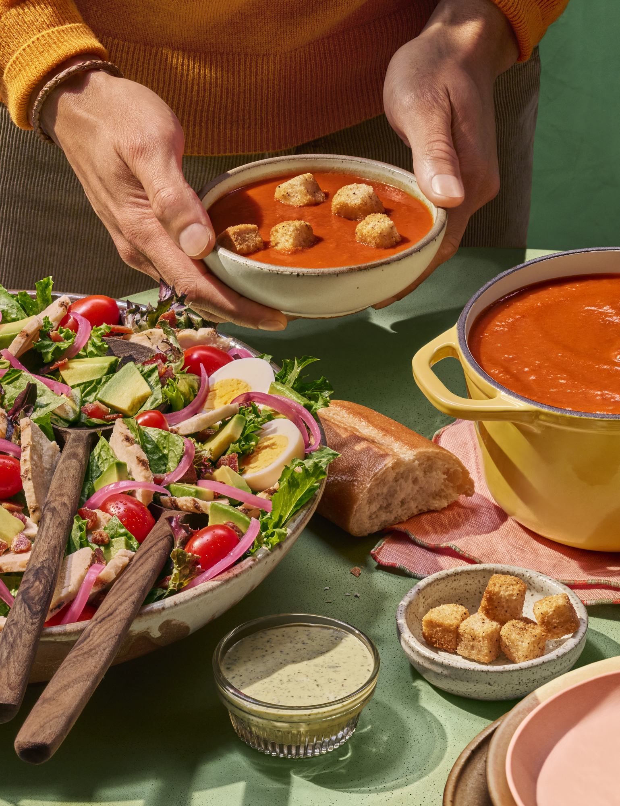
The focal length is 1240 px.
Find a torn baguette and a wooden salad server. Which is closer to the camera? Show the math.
Torn baguette: at (384, 471), depth ≈ 75.7 cm
Wooden salad server: at (92, 650), depth ≈ 57.3 cm
Comparison: 57.3 < 75.7
Closer to the camera: wooden salad server
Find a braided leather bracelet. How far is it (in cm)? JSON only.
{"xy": [59, 80], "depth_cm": 92.4}
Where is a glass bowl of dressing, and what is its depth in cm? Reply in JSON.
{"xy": [295, 682], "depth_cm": 63.7}
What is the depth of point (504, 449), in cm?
72.2
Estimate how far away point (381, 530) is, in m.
0.765
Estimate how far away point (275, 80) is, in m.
1.058
